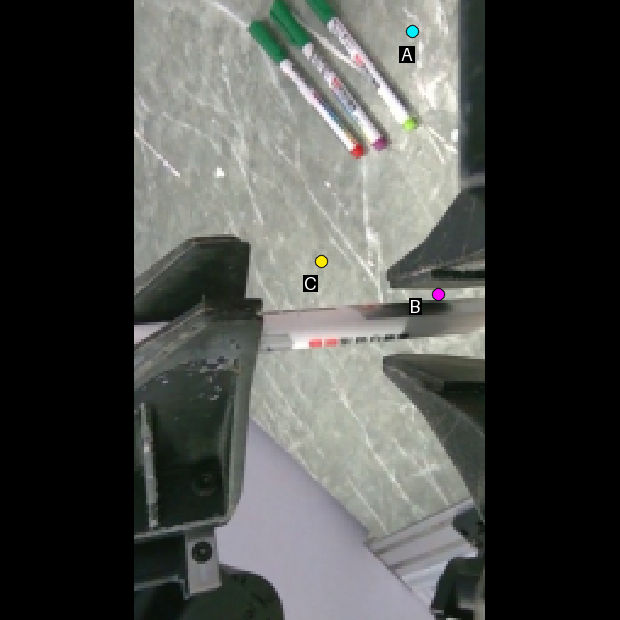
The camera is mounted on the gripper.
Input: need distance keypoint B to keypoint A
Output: About 8.3 in.
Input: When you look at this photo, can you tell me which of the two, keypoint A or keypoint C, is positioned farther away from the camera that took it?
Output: Keypoint C.
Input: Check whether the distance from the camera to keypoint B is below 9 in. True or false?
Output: False.
